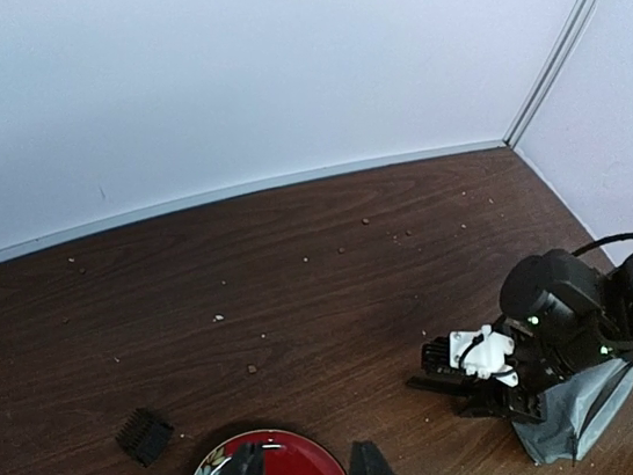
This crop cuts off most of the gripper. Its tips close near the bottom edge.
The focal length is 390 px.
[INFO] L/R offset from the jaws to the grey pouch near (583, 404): 31 cm to the right
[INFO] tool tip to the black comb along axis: 17 cm
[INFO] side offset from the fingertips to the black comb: 16 cm to the left
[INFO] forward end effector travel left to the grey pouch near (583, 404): 18 cm
